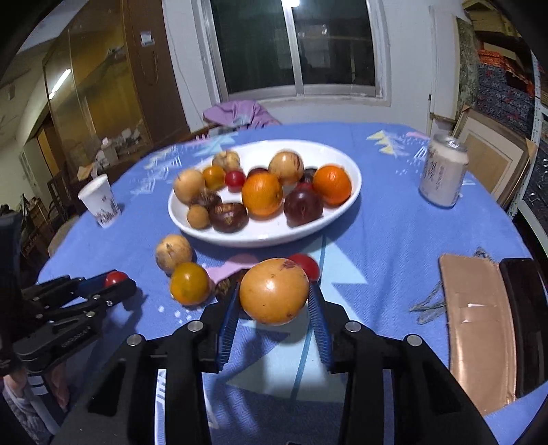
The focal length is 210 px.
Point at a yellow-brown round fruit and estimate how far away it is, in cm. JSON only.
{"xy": [274, 286], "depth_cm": 10.8}
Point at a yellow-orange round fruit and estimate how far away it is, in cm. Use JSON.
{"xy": [261, 190], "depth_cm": 21.7}
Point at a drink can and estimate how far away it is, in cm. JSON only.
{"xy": [446, 164], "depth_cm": 18.8}
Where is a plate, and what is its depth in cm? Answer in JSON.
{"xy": [259, 238], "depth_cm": 17.6}
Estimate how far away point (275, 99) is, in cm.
118.2
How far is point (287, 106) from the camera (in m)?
1.17
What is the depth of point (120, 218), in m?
0.32
